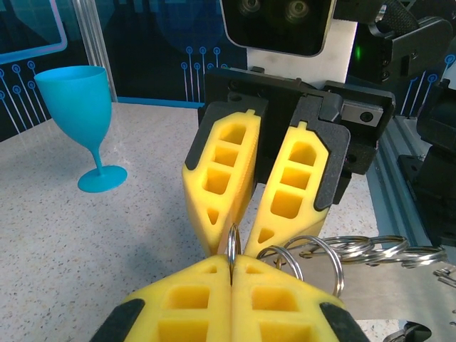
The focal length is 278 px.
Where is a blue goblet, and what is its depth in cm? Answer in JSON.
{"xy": [75, 107], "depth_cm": 34.1}
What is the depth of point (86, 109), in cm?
34.9
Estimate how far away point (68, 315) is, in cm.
25.4
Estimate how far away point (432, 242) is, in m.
0.32
